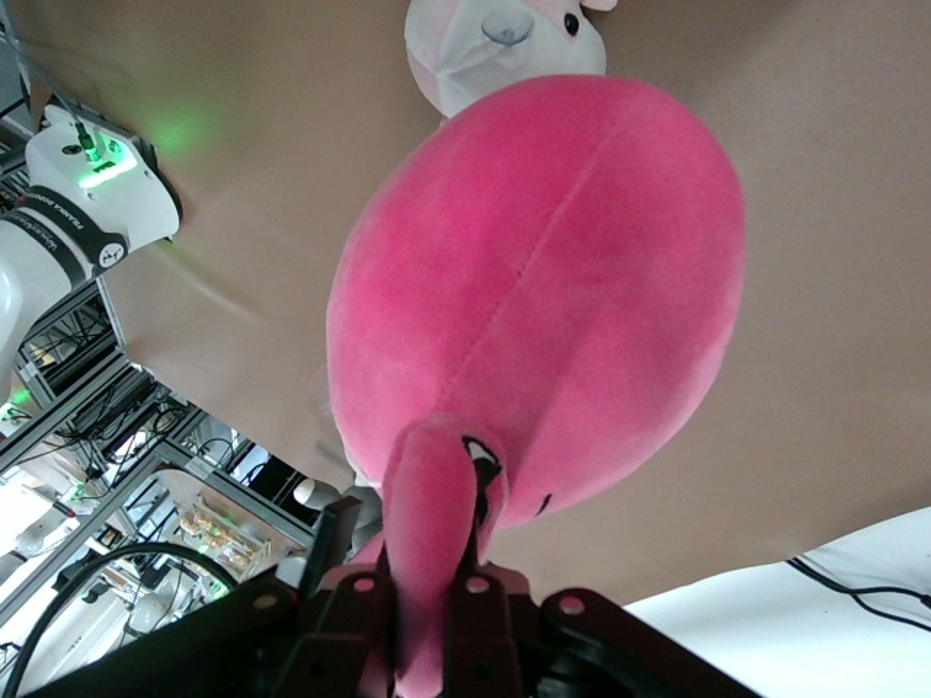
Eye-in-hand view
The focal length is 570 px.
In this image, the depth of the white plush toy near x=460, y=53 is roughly 29.5 centimetres.
